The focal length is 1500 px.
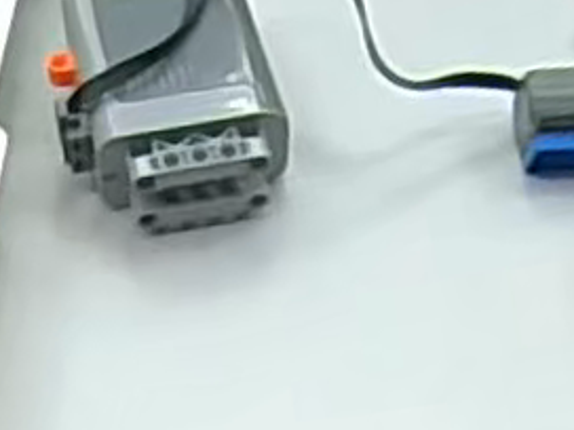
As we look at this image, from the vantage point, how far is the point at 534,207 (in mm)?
434

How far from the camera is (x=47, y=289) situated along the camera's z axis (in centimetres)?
41.3

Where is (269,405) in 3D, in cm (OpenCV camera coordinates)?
(-0.5, 5.0, 39.1)

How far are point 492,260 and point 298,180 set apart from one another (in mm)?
61

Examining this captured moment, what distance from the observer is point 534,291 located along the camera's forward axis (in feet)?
1.364

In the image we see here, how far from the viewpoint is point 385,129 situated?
0.455 m

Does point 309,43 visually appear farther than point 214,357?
Yes

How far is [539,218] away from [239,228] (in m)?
0.086

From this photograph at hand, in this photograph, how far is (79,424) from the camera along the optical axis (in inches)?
15.12

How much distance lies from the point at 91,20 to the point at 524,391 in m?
0.162

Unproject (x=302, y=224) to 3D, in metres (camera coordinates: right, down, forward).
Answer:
(0.005, 0.003, 0.431)

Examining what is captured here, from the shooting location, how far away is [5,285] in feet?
1.354

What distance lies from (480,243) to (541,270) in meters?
0.019

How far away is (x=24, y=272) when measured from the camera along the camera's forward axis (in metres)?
0.416

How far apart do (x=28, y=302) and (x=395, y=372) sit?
0.102 meters

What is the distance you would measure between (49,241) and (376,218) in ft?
0.308

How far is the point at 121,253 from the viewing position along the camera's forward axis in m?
0.421

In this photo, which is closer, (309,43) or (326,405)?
(326,405)

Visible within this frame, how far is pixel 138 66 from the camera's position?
0.428m

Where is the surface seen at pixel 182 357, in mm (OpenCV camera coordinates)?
(-28, 38, 401)

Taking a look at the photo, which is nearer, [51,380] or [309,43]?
[51,380]
